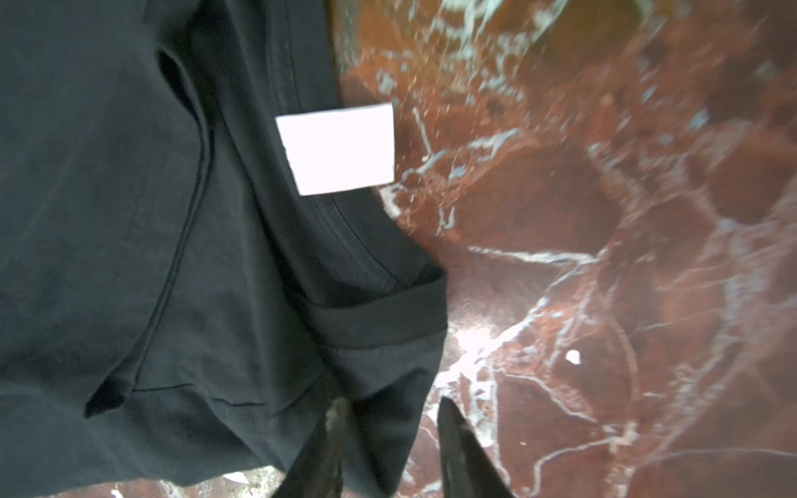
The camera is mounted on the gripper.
Turning the photo upside down by flipping it top to bottom, on which side would the T-shirt at (209,301) appear, left or right?
Options: left | right
left
To push the T-shirt at (209,301) off the farther of the photo's left and right edges, which side of it do I poke, right or left?
Options: right | left
left
